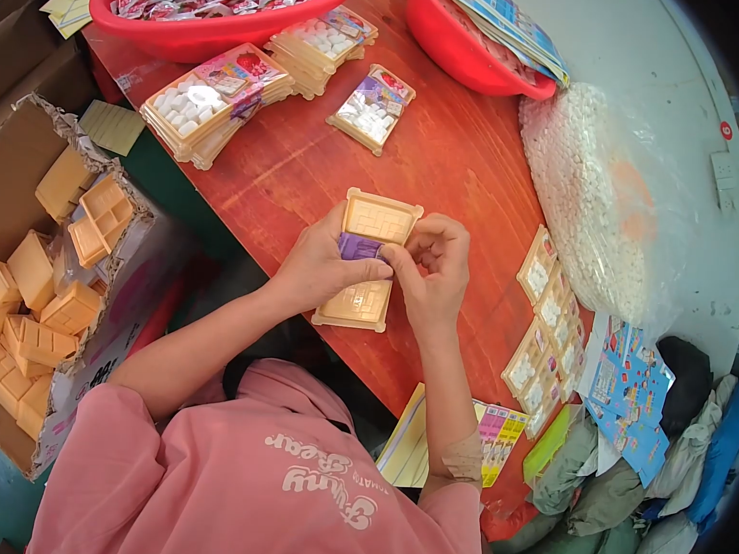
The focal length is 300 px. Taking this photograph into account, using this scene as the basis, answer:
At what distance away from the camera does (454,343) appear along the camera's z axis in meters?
0.294

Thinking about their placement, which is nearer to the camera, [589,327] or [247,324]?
[247,324]

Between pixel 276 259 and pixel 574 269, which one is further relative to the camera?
pixel 574 269

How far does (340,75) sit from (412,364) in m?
0.401

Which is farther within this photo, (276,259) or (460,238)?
(276,259)

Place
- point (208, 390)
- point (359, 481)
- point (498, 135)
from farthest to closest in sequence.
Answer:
point (498, 135) > point (208, 390) > point (359, 481)

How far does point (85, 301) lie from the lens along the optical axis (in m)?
0.310

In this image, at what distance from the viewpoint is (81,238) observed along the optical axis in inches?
11.44

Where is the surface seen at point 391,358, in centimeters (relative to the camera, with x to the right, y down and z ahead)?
(3.0, 10.2, 36.0)

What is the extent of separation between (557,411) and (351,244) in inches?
26.38

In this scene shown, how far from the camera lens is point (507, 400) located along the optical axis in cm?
46.4

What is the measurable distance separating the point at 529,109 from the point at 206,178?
58.3 centimetres

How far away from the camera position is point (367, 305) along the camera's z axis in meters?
0.304

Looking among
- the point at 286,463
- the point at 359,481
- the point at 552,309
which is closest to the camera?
the point at 286,463

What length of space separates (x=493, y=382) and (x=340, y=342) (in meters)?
0.291

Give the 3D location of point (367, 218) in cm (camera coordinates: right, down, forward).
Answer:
(-0.1, -5.4, 26.8)

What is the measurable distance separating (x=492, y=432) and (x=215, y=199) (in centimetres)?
56.2

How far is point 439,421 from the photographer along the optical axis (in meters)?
0.299

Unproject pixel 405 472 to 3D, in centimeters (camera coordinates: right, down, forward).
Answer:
(6.5, 29.2, 37.1)

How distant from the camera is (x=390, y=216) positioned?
27.6 centimetres

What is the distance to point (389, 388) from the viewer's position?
35.8 centimetres

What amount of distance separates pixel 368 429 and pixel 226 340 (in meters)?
0.283

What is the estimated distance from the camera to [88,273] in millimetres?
361
